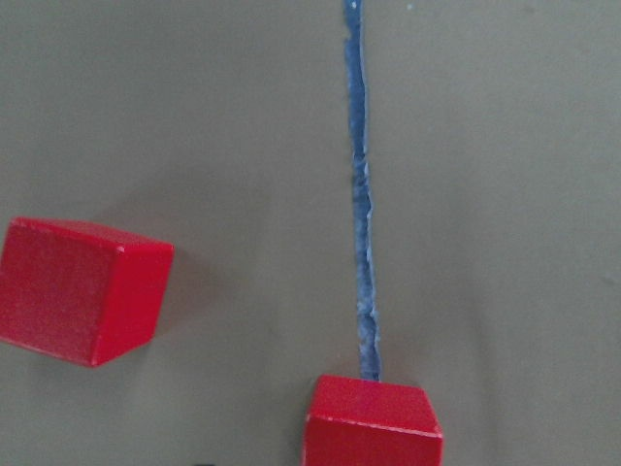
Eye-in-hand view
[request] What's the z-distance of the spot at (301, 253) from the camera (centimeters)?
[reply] 21.3 cm
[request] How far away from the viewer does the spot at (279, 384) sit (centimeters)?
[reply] 21.3 cm
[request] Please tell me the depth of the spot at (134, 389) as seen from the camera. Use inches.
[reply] 8.7 in
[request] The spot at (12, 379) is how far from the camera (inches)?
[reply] 8.9 in
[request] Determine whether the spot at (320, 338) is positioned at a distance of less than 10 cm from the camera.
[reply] no
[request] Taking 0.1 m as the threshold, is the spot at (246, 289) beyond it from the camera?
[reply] yes
